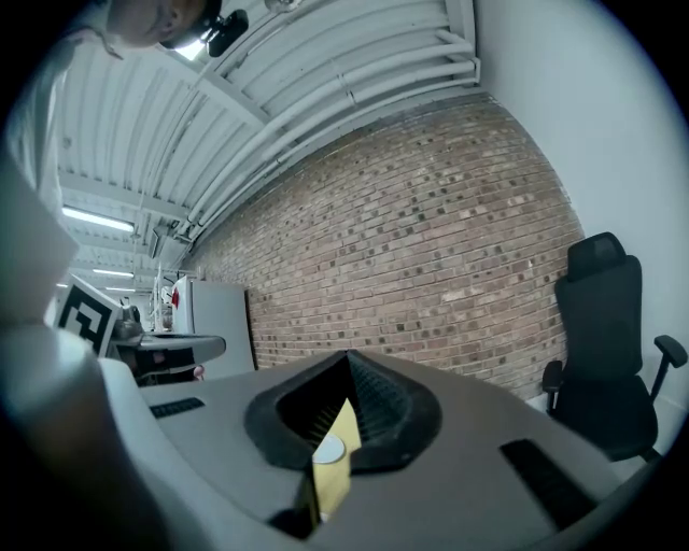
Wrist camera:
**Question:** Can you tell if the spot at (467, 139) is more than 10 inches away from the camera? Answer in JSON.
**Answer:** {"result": true}

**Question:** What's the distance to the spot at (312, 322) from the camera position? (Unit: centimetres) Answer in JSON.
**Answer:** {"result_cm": 111.8}

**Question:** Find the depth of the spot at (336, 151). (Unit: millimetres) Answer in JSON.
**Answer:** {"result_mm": 1227}

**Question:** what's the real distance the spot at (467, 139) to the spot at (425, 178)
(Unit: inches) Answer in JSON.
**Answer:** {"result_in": 18.4}

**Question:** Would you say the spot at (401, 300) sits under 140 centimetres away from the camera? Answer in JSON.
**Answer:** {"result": true}

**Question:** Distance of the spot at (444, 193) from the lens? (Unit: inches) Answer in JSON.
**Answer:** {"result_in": 32.9}

